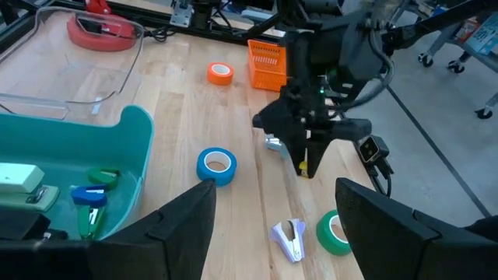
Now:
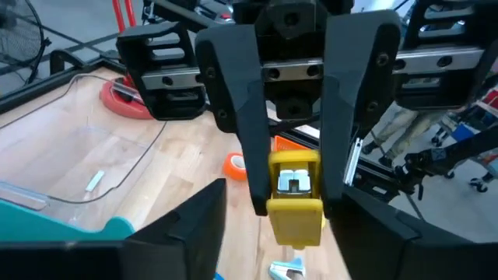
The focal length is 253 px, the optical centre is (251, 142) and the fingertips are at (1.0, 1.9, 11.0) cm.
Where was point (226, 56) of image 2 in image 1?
out of view
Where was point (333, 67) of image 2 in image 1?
out of view
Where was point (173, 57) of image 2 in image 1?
out of view
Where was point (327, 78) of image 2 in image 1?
out of view
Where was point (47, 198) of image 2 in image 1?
[66, 104]
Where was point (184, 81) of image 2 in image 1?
out of view
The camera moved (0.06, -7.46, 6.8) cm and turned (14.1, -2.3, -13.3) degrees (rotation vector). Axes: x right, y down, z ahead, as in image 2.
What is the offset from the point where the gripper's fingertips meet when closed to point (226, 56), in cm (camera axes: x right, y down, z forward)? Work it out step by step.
In image 1: out of view, so can't triangulate
Depth by eye ≈ 10.6 cm
Right of the camera = (x - centre x) * depth / focal length = (226 - 251) * 10.6 / 253 = -1.0 cm
Down from the camera = (y - centre y) * depth / focal length = (56 - 142) * 10.6 / 253 = -3.6 cm
From the fingertips = (right, down, depth) - fingertips = (-1.0, -3.6, 10.6) - (1.0, 1.9, 11.0) = (-2.0, -5.5, -0.4) cm
Between the fingers? no
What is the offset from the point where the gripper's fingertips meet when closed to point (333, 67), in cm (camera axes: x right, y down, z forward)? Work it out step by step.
In image 1: out of view, so can't triangulate
Depth by eye ≈ 9.6 cm
Right of the camera = (x - centre x) * depth / focal length = (333 - 251) * 9.6 / 253 = 3.1 cm
Down from the camera = (y - centre y) * depth / focal length = (67 - 142) * 9.6 / 253 = -2.8 cm
From the fingertips = (right, down, depth) - fingertips = (3.1, -2.8, 9.6) - (1.0, 1.9, 11.0) = (2.1, -4.7, -1.4) cm
Between the fingers? no
